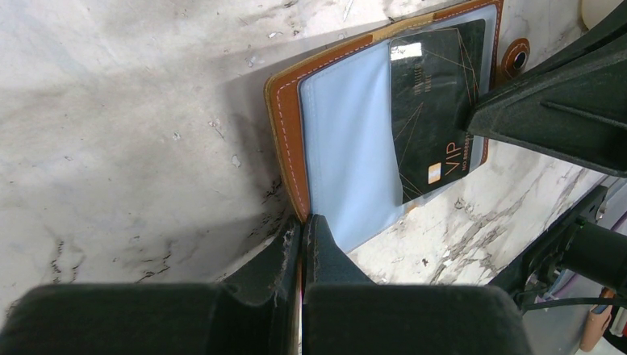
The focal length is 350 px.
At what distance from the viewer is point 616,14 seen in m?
0.162

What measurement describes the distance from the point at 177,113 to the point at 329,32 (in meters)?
0.065

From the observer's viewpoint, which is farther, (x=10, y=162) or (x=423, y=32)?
(x=423, y=32)

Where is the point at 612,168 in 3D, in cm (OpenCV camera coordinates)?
(14.5, -0.5, 16.3)

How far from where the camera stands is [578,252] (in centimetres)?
38.6

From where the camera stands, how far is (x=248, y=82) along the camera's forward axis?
0.124m

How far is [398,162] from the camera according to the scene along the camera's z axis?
0.170 metres

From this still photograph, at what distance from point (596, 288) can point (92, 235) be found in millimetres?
740

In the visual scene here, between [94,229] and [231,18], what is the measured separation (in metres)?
0.080

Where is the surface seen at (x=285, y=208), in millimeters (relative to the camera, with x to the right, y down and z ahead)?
(-12, 14, 153)

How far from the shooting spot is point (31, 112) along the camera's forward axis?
9.3 cm

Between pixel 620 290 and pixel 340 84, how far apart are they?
1.357ft

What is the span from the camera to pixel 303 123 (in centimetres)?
12.4

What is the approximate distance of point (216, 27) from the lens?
0.112 metres

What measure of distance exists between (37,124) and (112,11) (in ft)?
0.119

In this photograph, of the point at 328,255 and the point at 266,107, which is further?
the point at 266,107

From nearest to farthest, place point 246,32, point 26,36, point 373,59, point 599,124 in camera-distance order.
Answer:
point 26,36
point 246,32
point 373,59
point 599,124

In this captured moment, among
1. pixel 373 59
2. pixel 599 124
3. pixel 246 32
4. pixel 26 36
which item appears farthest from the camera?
pixel 599 124

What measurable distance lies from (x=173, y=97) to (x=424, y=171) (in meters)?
0.126

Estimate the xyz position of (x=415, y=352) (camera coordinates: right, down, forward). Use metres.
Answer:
(0.009, 0.015, 0.030)

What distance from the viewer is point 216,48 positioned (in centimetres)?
11.4

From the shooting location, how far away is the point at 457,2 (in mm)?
172

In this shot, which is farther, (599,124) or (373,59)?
(599,124)
